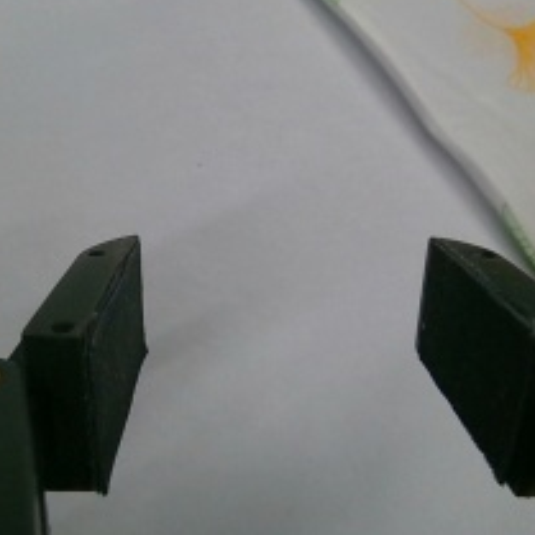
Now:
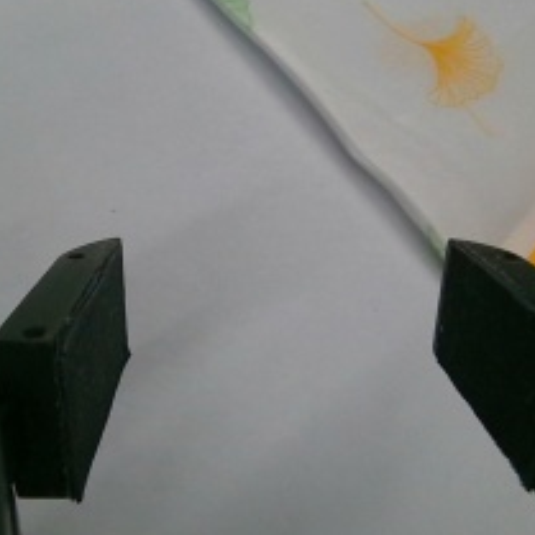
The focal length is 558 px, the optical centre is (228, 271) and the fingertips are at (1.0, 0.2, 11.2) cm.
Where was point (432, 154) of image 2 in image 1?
[511, 135]
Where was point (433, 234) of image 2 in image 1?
[508, 213]
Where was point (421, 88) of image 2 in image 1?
[501, 71]
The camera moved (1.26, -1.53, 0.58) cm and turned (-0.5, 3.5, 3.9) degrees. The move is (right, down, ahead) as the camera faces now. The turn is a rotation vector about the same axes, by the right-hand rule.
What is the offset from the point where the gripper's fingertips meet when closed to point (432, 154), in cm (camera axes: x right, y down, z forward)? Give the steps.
Match in image 1: (511, 135)
Lens distortion: small
Corrected for the turn = (511, 135) rotated by (0.5, -3.5, -3.9) degrees = (460, 116)
Disparity in y = 116 − 154 = -38 px
Pixels from centre = 116 − 271 = -155 px
Depth = (focal length × move down − pixels from centre × move ahead) ÷ disparity = (558 × (-1.53) − (-155) × 0.58) ÷ (-38) = (-853.74 − (-89.9)) ÷ (-38) = -763.84 ÷ (-38) = 20.1 cm
Right of the camera = (x − centre x) × depth ÷ focal length = (432 − 228) × 20.1 ÷ 558 = 7.3 cm
Down from the camera = (y − centre y) × depth ÷ focal length = (154 − 271) × 20.1 ÷ 558 = -4.2 cm
Offset = (right, down, depth) − fingertips = (7.3, -4.2, 20.1) − (1.0, 0.2, 11.2) = (6.3, -4.4, 8.9) cm
Is that point where the fingertips would close? no
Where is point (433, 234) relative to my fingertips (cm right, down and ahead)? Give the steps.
Match in image 1: (508, 213)
Lens distortion: small
Corrected for the turn = (508, 213) rotated by (0.5, -3.5, -3.9) degrees = (462, 192)
Disparity in y = 192 − 234 = -42 px
Pixels from centre = 192 − 271 = -79 px
Depth = (focal length × move down − pixels from centre × move ahead) ÷ disparity = (558 × (-1.53) − (-79) × 0.58) ÷ (-42) = (-853.74 − (-45.82)) ÷ (-42) = -807.92 ÷ (-42) = 19.2 cm
Right of the camera = (x − centre x) × depth ÷ focal length = (433 − 228) × 19.2 ÷ 558 = 7.1 cm
Down from the camera = (y − centre y) × depth ÷ focal length = (234 − 271) × 19.2 ÷ 558 = -1.3 cm
Offset = (right, down, depth) − fingertips = (7.1, -1.3, 19.2) − (1.0, 0.2, 11.2) = (6.1, -1.5, 8.0) cm
Is that point where the fingertips would close? no
